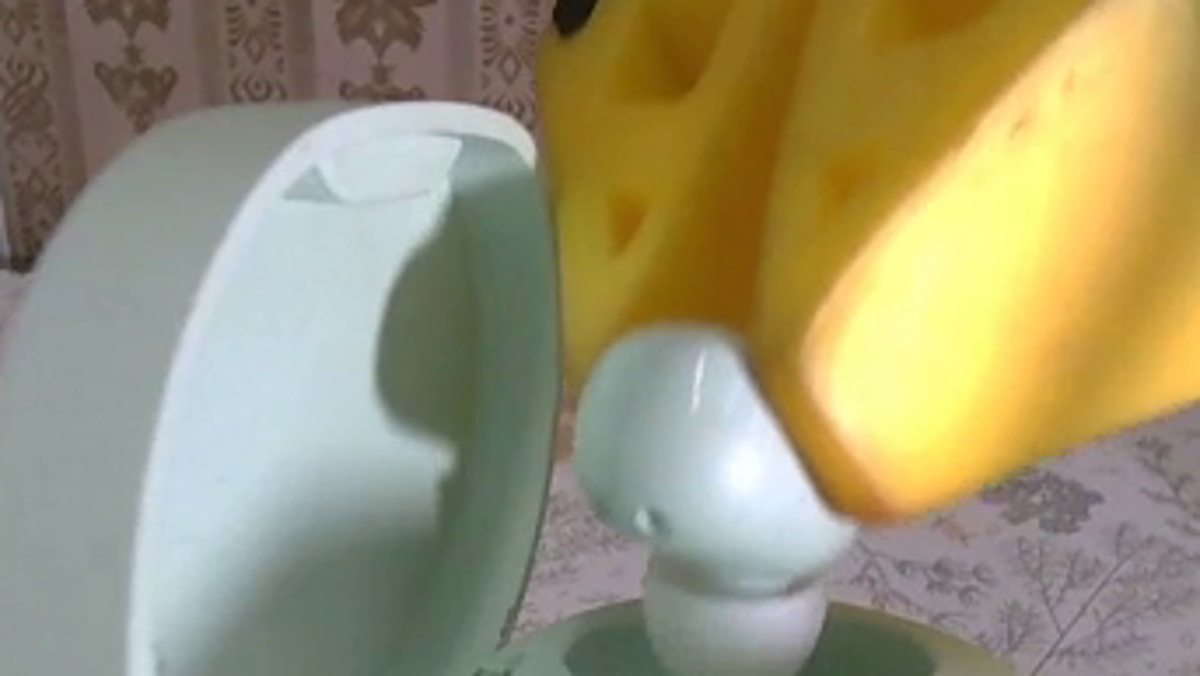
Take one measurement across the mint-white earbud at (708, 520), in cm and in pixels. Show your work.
Real size: about 2.3 cm
Endpoints: (606, 358), (799, 663)
Size in pixels = sqrt((799 - 606)^2 + (663 - 358)^2) = 361 px
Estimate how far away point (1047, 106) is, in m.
0.075
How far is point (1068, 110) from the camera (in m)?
0.075
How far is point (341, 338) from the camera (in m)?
0.079
